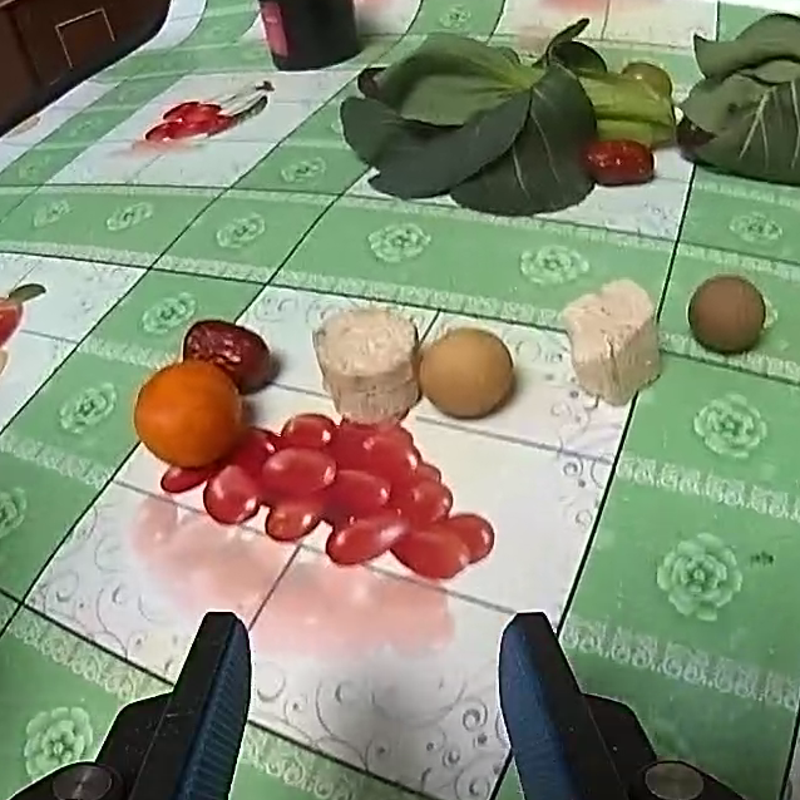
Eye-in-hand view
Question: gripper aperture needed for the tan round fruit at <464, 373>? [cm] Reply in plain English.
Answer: The true width of the tan round fruit at <464, 373> is 2.5 cm.

